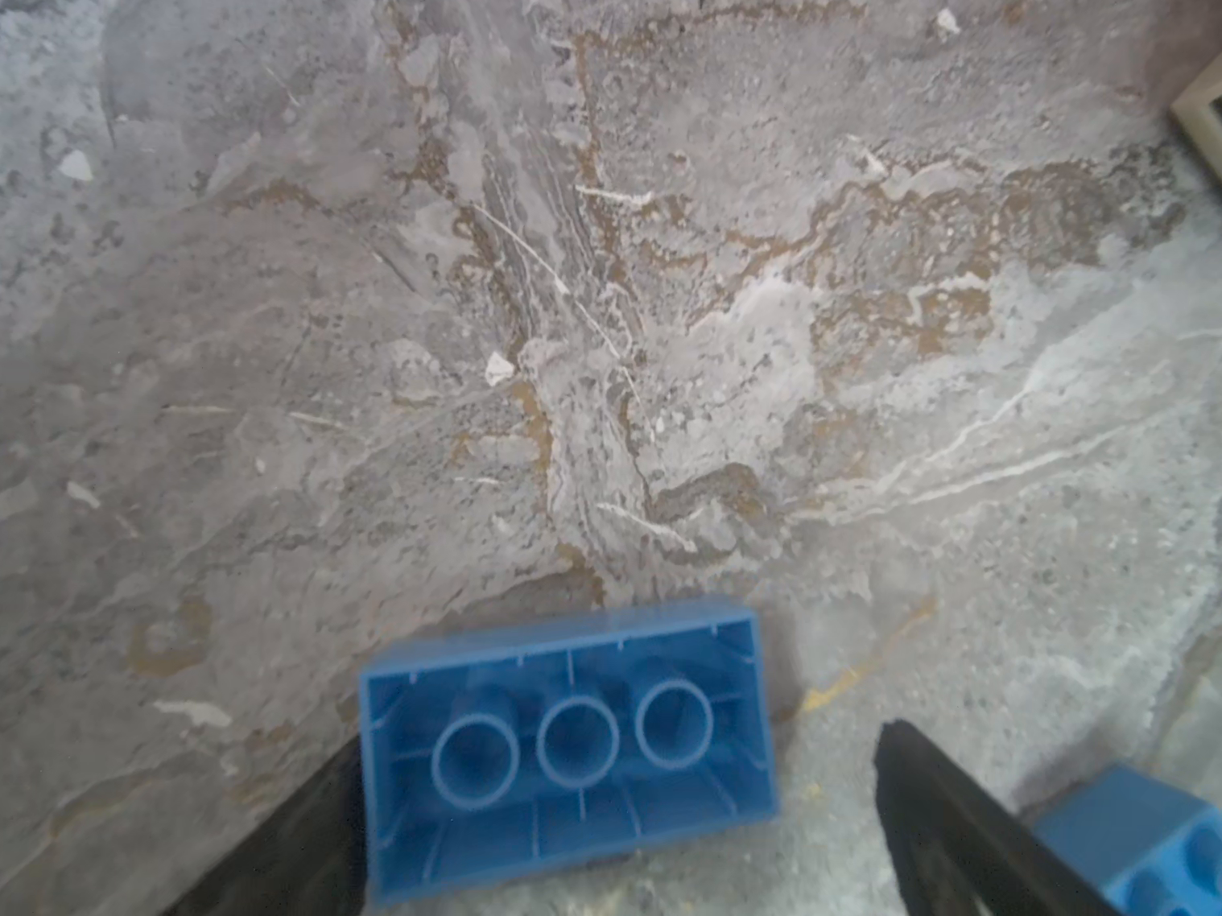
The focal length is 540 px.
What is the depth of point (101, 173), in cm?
10.2
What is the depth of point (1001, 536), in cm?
12.7
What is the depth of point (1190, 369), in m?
0.141
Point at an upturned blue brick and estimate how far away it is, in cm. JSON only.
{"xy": [568, 745], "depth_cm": 8.9}
